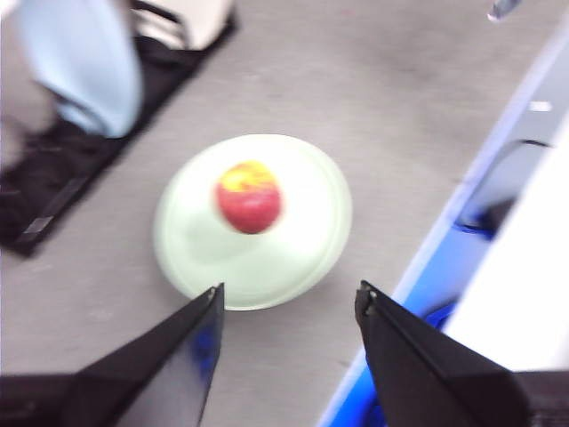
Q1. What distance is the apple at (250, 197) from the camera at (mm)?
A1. 302 mm.

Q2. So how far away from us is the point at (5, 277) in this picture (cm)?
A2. 47.1 cm.

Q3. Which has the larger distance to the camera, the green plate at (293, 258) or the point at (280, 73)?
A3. The point at (280, 73).

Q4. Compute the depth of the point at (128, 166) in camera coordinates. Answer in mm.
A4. 509 mm.

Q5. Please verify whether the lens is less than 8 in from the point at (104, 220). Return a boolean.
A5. False

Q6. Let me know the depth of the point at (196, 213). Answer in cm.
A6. 46.1 cm.

